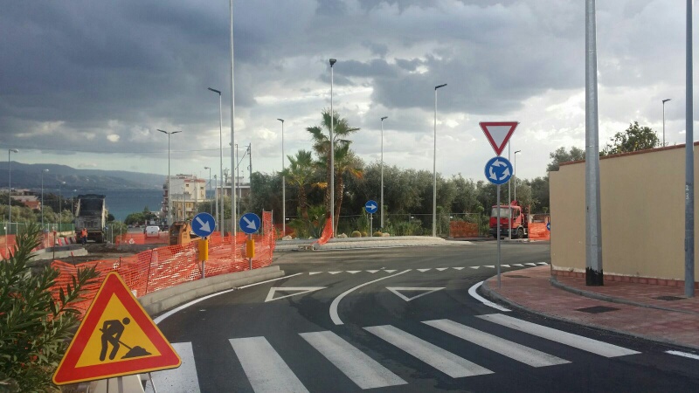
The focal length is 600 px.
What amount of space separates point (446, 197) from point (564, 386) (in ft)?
170

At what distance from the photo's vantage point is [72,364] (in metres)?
4.35

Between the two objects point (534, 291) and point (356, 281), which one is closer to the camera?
point (534, 291)

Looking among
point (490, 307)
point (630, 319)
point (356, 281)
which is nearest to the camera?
point (630, 319)

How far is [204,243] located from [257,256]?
5.57 meters

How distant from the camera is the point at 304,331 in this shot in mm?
9156

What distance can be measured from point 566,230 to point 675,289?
11.8 feet

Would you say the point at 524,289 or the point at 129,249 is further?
the point at 129,249

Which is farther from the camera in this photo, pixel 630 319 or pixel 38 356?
pixel 630 319

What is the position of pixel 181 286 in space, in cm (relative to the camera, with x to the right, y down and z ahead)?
(-371, 199, 1323)

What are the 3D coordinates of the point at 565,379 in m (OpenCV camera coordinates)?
(2.26, 1.92, 6.28)

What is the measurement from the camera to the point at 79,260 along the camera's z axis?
86.7ft

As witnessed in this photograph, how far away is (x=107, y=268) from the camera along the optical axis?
418 inches

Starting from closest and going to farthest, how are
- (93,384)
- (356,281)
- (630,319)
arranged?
(93,384) → (630,319) → (356,281)

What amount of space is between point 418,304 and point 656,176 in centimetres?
614

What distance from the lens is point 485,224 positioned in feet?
163

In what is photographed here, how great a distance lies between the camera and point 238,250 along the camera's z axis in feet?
60.0

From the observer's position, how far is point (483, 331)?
8922 millimetres

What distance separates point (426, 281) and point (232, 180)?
1400 centimetres

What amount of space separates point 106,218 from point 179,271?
42780 millimetres

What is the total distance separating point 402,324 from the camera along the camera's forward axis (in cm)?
966

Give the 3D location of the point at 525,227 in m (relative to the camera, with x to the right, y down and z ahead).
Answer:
(13.44, 2.37, 45.81)

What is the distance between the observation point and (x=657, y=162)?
1323cm
